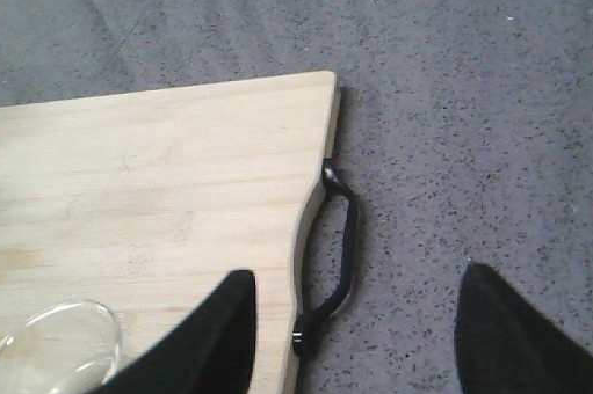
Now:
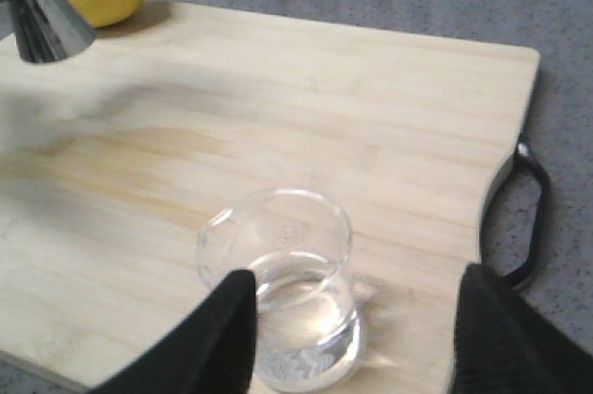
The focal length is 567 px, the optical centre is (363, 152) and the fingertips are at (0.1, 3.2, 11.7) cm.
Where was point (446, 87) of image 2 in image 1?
[253, 130]
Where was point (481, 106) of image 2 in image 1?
[286, 141]
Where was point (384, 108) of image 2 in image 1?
[196, 168]
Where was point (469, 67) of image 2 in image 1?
[273, 104]
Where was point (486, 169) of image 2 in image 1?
[296, 204]
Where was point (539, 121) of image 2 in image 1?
[347, 138]
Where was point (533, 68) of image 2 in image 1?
[330, 90]
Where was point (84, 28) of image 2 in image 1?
out of view
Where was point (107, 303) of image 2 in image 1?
out of view
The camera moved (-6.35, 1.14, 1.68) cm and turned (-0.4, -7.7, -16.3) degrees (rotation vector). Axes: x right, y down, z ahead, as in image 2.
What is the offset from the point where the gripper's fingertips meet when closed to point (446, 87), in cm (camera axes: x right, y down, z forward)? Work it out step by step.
Same point in image 1: (253, 130)
Lens distortion: small
With the camera's turn undone = (253, 130) rotated by (0.4, 7.7, 16.3) degrees = (340, 108)
Shift in x = 340 - 446 = -106 px
Pixels from centre = 340 - 363 = -23 px
Depth = (focal length · move right - pixels from centre · move ahead) / shift = (567 · (-6.35) - (-23) · 1.68) / (-106) = (-3600.45 - (-38.64)) / (-106) = -3561.81 / (-106) = 33.6 cm
Right of the camera = (x - centre x) · depth / focal length = (446 - 363) · 33.6 / 567 = 4.9 cm
Down from the camera = (y - centre y) · depth / focal length = (87 - 152) · 33.6 / 567 = -3.9 cm
Offset = (right, down, depth) - fingertips = (4.9, -3.9, 33.6) - (0.1, 3.2, 11.7) = (4.8, -7.1, 21.9) cm
Between the fingers? no
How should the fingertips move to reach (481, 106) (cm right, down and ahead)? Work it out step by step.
Same point in image 1: (286, 141)
Lens distortion: small
With the camera's turn undone = (286, 141) rotated by (0.4, 7.7, 16.3) degrees = (368, 127)
Shift in x = 368 - 481 = -113 px
Pixels from centre = 368 - 363 = 5 px
Depth = (focal length · move right - pixels from centre · move ahead) / shift = (567 · (-6.35) - 5 · 1.68) / (-113) = (-3600.45 - 8.4) / (-113) = -3608.85 / (-113) = 31.9 cm
Right of the camera = (x - centre x) · depth / focal length = (481 - 363) · 31.9 / 567 = 6.6 cm
Down from the camera = (y - centre y) · depth / focal length = (106 - 152) · 31.9 / 567 = -2.6 cm
Offset = (right, down, depth) - fingertips = (6.6, -2.6, 31.9) - (0.1, 3.2, 11.7) = (6.5, -5.8, 20.2) cm
Between the fingers? no
